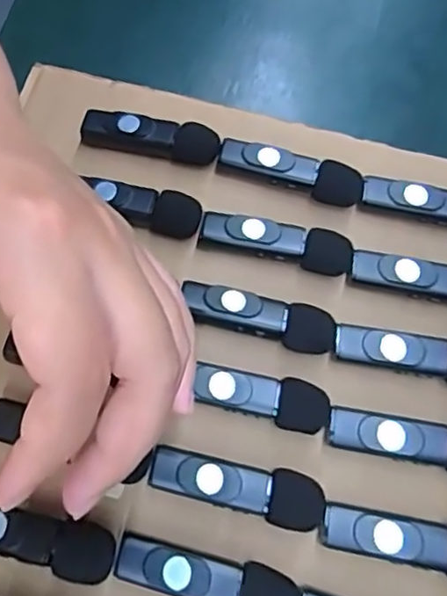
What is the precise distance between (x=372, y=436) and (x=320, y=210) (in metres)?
0.097

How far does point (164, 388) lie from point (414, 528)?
0.410ft

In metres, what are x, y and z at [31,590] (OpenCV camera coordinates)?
(-0.072, 0.103, 0.255)

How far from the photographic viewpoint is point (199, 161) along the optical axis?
0.946 ft

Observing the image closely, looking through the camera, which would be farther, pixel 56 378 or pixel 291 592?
pixel 291 592

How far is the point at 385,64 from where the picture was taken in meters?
0.340

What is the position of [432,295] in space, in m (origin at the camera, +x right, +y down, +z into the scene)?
(0.086, -0.004, 0.276)

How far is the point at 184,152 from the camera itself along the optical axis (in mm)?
286

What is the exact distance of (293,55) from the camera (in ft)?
1.108

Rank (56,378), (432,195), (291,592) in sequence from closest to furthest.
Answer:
(56,378)
(291,592)
(432,195)

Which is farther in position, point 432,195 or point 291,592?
point 432,195

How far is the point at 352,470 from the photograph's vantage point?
10.84 inches

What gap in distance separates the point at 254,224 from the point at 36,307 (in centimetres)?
13.3

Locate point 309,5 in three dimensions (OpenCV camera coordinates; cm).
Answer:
(5.0, -17.0, 34.3)

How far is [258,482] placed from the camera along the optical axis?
25.7 centimetres

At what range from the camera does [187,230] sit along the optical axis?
0.279m

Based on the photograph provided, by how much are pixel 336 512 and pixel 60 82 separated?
0.225 meters

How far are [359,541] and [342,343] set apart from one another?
70 millimetres

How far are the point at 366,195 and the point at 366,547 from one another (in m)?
0.136

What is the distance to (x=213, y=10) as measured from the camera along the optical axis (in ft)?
1.107

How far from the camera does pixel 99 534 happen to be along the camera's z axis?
9.97 inches

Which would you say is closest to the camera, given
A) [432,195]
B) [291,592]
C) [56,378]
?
[56,378]
